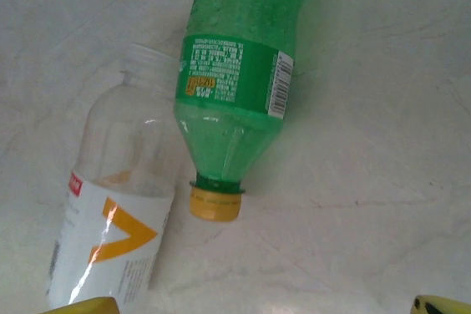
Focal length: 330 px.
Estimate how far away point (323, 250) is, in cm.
19.4
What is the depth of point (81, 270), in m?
0.201
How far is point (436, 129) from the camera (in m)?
0.163
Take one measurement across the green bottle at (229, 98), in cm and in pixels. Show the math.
True size ≈ 5.6 cm
Endpoints: (177, 88), (285, 109)
Apparent size = √((285 − 177)² + (109 − 88)²) = 110 px
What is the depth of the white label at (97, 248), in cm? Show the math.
True size ≈ 6.0 cm
Endpoints: (57, 239), (152, 261)
Apparent size = √((152 − 57)² + (261 − 239)²) = 98 px
Distance from the camera = focal length × true size ÷ apparent size = 330 × 6.0 ÷ 98 = 20.2 cm
